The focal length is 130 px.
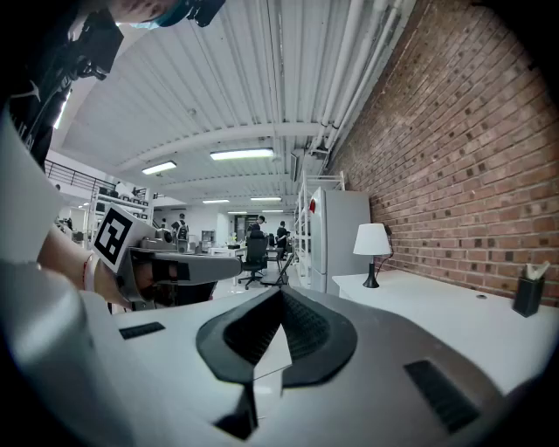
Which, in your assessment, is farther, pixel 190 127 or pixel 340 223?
pixel 190 127

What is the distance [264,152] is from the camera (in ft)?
7.234

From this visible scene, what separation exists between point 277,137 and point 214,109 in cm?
117.9

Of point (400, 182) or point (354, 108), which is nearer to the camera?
point (400, 182)

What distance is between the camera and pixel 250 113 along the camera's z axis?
172.7 centimetres

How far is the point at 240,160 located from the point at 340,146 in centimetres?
234.2

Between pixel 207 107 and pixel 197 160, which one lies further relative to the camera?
pixel 197 160

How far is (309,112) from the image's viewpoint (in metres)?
1.710

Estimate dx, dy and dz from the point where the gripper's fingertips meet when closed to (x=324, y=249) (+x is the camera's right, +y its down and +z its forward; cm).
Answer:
(42.0, 20.0, 108.6)

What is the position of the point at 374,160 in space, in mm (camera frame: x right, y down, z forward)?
(1004, -667, 1164)

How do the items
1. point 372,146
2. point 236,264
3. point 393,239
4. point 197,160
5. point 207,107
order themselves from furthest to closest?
1. point 197,160
2. point 207,107
3. point 372,146
4. point 393,239
5. point 236,264

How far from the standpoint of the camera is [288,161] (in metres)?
3.218

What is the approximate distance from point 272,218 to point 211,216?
6.998ft

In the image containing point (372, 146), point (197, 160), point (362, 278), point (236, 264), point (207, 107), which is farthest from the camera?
point (197, 160)

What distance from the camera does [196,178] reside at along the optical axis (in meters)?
3.858

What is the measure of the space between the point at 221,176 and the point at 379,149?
4129 mm

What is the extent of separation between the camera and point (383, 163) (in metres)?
1.020

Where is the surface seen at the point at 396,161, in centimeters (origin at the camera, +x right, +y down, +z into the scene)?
(98.7, -51.7, 85.5)

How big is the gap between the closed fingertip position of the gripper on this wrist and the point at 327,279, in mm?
1258

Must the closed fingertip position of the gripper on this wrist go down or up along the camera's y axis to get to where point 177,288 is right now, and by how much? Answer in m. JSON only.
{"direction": "down", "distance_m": 0.040}

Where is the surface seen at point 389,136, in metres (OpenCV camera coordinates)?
(0.990, -0.783, 0.872)

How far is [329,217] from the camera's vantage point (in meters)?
1.223

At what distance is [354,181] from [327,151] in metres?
0.861

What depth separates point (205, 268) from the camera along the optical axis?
132 millimetres

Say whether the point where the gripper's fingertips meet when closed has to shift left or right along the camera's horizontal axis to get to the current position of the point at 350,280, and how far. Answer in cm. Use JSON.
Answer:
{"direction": "right", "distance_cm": 48.0}

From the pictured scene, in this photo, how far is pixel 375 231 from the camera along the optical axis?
622 millimetres

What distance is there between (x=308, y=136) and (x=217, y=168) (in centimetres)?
258.5
